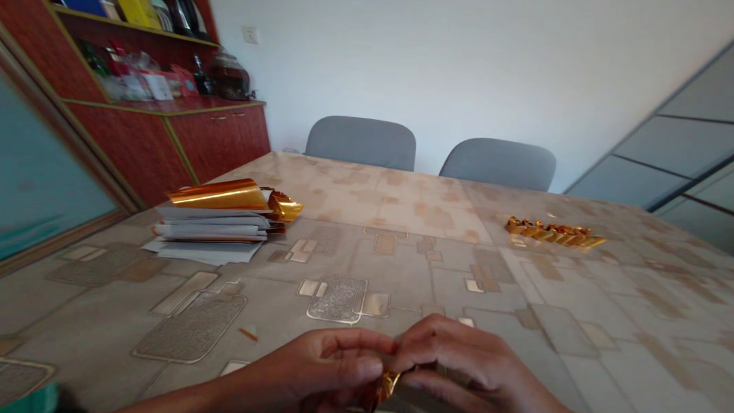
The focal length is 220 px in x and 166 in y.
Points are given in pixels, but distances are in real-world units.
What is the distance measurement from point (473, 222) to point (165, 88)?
163.9cm

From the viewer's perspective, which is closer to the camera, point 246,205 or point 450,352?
point 450,352

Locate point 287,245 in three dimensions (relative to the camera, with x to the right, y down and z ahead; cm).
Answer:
(-12.9, 8.4, 36.4)

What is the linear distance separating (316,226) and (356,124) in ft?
1.76

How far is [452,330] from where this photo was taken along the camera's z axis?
16.7 cm

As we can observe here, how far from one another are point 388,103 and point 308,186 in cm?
114.1

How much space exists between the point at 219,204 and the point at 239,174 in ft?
0.86

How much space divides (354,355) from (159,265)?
29.1 cm

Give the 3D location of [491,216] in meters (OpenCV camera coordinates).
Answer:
(0.315, 0.031, 0.526)

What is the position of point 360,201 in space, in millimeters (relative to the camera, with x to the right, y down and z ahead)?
(-14, -17, 514)

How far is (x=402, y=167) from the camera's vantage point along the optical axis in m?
0.80

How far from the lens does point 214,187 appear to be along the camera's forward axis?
13.88 inches

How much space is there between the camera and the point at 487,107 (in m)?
1.39

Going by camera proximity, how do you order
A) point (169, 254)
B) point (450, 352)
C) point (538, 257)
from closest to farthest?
point (450, 352)
point (169, 254)
point (538, 257)

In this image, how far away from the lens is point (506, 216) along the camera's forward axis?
529 mm

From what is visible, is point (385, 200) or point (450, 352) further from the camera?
point (385, 200)

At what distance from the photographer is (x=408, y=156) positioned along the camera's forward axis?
80.5cm

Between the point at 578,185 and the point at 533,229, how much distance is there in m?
1.57

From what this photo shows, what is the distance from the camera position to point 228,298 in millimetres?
273

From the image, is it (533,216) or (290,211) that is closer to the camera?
(290,211)

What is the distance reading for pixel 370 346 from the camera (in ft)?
0.66

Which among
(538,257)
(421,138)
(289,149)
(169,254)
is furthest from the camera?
(289,149)

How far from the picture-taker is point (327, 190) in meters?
0.55
